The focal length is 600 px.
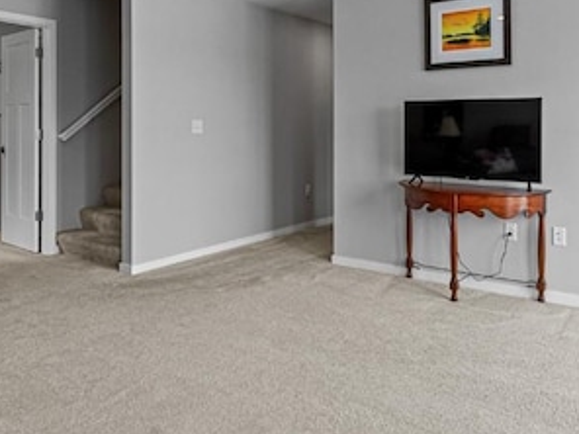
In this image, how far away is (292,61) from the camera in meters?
6.21

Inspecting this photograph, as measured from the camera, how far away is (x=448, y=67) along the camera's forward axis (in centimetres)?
424

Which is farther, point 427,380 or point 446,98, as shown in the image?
point 446,98

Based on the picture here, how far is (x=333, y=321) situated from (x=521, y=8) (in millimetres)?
2415

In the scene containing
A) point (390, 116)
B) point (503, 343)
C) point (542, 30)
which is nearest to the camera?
point (503, 343)

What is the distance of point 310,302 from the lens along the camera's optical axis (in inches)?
156

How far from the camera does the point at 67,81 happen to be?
5.40 m

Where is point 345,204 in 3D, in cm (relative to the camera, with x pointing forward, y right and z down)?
(493, 46, -12)

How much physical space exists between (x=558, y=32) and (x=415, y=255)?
6.10ft

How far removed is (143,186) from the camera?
4727 mm

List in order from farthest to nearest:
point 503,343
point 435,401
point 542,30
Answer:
1. point 542,30
2. point 503,343
3. point 435,401

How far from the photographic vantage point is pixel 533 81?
3.92 m

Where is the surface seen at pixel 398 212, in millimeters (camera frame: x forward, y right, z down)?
(4642, 840, -57)

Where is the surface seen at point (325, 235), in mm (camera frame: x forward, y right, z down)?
(6311, 378, 168)

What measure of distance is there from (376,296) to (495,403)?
1.56m

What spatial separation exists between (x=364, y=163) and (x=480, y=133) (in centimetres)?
104

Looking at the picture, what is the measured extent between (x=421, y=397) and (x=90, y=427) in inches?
52.8

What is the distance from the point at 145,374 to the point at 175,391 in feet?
0.81

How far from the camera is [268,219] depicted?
20.1ft

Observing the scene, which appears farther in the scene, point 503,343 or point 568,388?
point 503,343

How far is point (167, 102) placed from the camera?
4.85 metres

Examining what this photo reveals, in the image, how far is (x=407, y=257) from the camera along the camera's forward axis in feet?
14.8

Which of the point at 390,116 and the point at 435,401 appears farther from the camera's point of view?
the point at 390,116
